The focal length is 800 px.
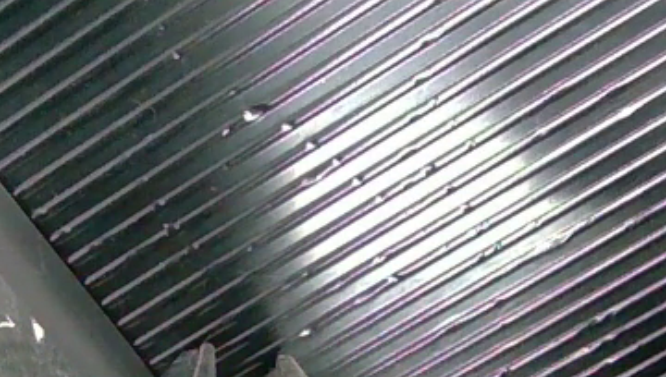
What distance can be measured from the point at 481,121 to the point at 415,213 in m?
0.02

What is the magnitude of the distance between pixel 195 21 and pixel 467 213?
0.189 feet

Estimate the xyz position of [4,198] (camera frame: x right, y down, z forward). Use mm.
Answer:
(-55, 2, 130)

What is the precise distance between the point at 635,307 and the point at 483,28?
2.44 inches

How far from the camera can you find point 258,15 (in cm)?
13.0

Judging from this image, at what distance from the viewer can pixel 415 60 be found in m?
0.14

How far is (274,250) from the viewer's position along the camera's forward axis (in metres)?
0.14

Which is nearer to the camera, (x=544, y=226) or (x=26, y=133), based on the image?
(x=26, y=133)

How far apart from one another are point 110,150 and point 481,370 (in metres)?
0.08

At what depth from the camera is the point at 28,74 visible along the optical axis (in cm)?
12.6

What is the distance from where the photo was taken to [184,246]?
138 millimetres

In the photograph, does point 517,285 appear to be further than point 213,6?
Yes

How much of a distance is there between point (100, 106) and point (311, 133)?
35mm

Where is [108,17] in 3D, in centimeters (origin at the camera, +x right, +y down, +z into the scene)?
(-3.6, -2.7, 12.6)

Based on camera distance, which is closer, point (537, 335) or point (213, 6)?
point (213, 6)

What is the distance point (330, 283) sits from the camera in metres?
0.14

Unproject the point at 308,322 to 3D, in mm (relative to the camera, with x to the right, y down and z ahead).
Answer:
(-5, 25, 147)

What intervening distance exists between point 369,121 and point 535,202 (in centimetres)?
3.4

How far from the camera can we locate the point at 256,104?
0.438 ft

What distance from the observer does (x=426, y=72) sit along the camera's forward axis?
0.14 meters

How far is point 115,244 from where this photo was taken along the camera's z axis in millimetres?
136
